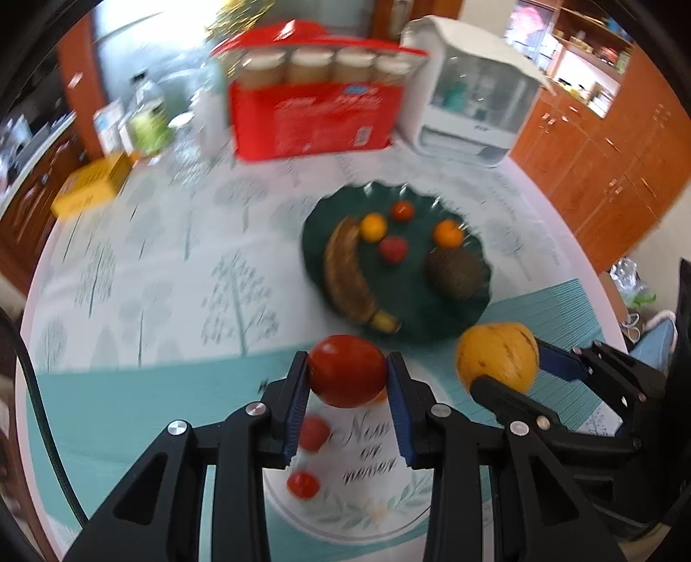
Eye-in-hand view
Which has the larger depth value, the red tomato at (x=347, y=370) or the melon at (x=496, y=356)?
The melon is the more distant one.
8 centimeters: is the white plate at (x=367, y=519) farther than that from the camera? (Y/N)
Y.
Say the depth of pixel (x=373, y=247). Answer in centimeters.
Maybe 32.1 centimeters.
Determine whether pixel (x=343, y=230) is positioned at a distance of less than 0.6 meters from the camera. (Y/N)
Y.
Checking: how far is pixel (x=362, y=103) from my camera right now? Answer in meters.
0.340 meters from the camera.
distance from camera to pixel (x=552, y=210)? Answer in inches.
Depth: 18.8 inches.
